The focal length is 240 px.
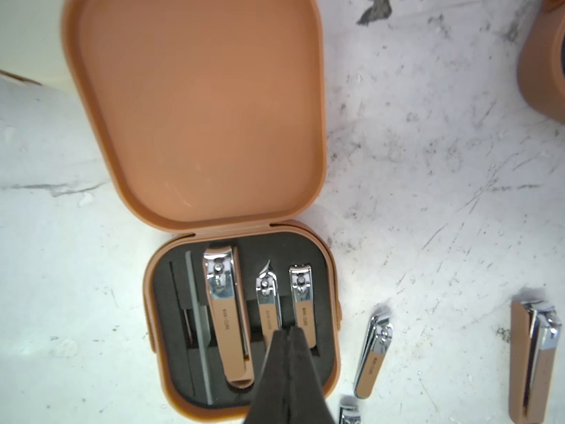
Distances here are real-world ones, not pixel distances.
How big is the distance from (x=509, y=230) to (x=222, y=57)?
0.199 metres

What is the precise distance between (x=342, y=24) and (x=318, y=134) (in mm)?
72

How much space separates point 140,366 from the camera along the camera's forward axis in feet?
0.531

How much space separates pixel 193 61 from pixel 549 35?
18.9 centimetres

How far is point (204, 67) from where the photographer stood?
0.374 feet

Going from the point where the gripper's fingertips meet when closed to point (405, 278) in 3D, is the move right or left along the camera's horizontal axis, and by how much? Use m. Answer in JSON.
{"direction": "right", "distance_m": 0.080}

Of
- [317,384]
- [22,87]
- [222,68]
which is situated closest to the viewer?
[317,384]

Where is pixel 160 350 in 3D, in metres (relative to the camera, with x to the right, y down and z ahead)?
(-0.071, 0.075, 0.140)

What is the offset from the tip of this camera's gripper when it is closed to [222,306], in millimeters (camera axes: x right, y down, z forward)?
(-35, 0, 38)

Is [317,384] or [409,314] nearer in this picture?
[317,384]

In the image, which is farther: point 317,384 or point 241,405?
point 241,405

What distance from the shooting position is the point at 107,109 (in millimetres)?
113

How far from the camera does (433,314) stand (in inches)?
6.30

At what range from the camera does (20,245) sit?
152 millimetres

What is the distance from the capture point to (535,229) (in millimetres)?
154

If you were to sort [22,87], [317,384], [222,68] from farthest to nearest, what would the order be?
[22,87]
[222,68]
[317,384]

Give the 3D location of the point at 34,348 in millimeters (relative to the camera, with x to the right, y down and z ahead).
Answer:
(-162, 83, 159)

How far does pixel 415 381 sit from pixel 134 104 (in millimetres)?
233

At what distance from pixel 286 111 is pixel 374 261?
4.07 inches

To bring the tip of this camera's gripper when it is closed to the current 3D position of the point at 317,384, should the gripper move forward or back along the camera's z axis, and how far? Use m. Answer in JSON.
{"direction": "back", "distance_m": 0.028}

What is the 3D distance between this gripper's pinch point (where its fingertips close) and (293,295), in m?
0.045

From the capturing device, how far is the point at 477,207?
0.152 m

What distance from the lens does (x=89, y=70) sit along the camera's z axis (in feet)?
0.350

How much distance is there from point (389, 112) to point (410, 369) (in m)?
0.161

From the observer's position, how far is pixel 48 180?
0.482 feet

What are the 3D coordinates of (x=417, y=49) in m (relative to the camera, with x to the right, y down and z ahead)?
(0.081, -0.091, 0.140)

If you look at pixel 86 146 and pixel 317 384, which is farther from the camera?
pixel 86 146
